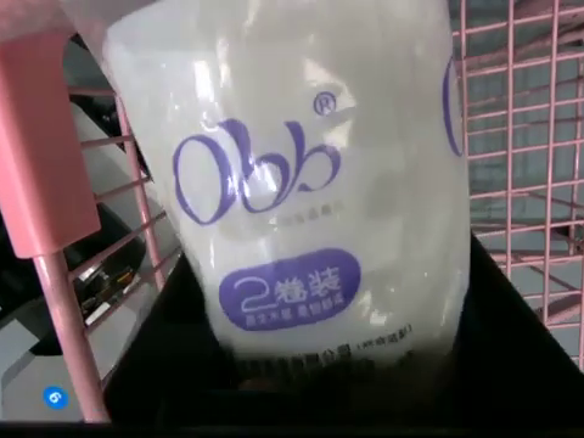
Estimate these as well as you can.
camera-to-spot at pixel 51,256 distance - 12.4 centimeters
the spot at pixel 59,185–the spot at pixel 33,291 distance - 67.4 centimeters
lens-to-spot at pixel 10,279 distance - 68.8 centimeters
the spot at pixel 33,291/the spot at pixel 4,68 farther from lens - the spot at pixel 33,291
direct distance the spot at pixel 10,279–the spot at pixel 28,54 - 71.4 centimeters
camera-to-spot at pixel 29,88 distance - 12.2 centimeters
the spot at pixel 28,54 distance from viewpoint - 12.2 centimeters
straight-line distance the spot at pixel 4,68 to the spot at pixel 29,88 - 0.8 centimeters
